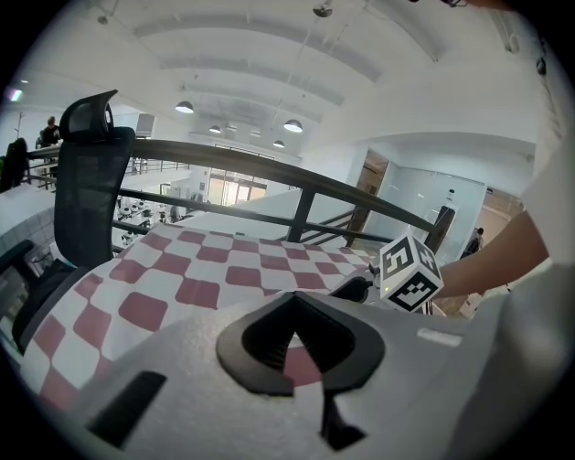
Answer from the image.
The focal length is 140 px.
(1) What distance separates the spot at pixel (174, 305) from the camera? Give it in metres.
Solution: ~0.19 m
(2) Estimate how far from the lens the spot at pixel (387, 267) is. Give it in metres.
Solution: ~0.17 m
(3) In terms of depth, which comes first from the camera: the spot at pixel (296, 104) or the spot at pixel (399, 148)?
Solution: the spot at pixel (399, 148)
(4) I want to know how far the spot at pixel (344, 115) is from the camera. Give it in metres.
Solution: ~2.93 m
